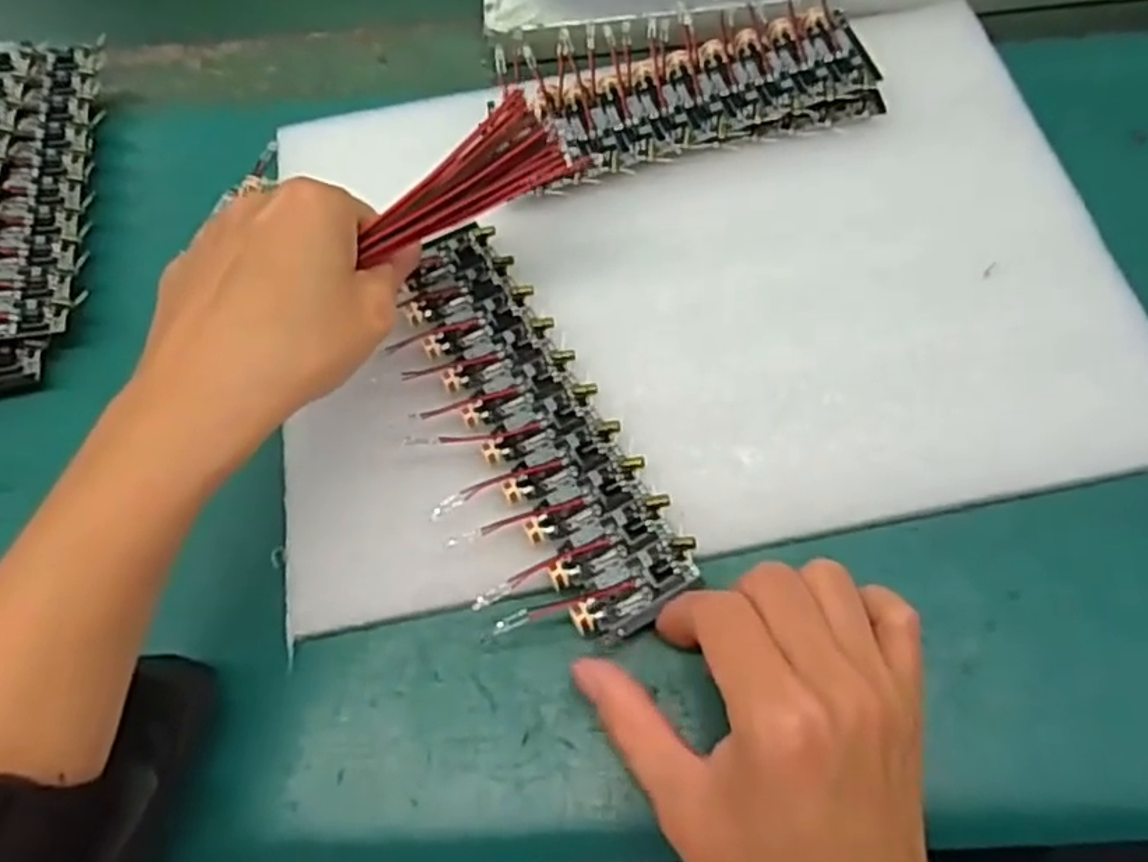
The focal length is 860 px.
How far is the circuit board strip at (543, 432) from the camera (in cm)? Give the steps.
Opposite edges: (415, 269), (646, 628)
Actual span ~ 15.0 cm
Apparent span = sqrt((646 - 415)**2 + (628 - 269)**2) = 427 px
Depth = focal length * actual span / apparent span = 860 * 15.0 / 427 = 30.2 cm
